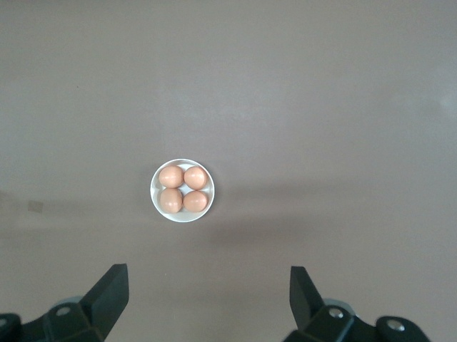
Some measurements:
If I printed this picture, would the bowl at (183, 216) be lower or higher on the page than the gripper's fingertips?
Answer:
higher
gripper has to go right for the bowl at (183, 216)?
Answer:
no
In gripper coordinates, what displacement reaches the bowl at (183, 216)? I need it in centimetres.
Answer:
7.5 to the left, then 6.6 down, then 35.3 forward
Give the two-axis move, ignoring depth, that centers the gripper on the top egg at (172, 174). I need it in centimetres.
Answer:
9.1 to the left, then 1.5 up
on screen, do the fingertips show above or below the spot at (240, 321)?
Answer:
above
